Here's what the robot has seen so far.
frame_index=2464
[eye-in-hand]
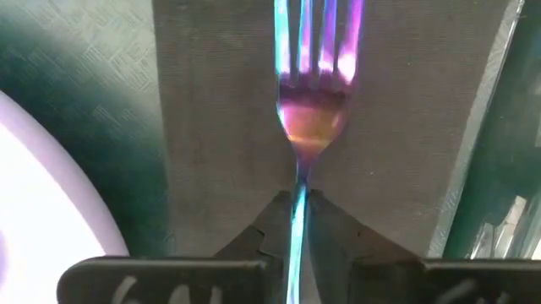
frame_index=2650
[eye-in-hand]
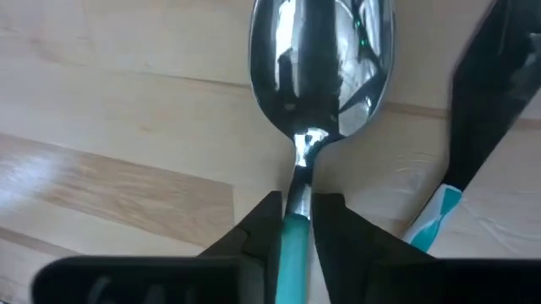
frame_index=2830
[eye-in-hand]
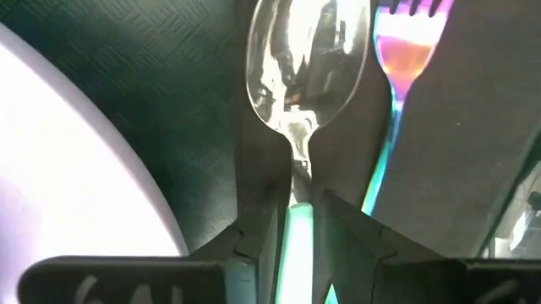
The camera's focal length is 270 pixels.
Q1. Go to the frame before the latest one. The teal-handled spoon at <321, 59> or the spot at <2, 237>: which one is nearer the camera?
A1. The teal-handled spoon at <321, 59> is closer to the camera.

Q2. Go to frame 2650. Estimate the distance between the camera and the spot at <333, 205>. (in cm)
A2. I'd estimate 9.0 cm.

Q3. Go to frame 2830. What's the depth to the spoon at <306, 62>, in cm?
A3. Roughly 9.4 cm from the viewpoint.

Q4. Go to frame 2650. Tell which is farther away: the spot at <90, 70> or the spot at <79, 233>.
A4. The spot at <79, 233>, by depth.

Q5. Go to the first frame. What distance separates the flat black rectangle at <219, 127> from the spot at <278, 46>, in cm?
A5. Close to 4.2 cm.

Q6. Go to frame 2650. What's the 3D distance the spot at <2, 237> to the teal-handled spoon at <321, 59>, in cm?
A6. I get 24.1 cm.

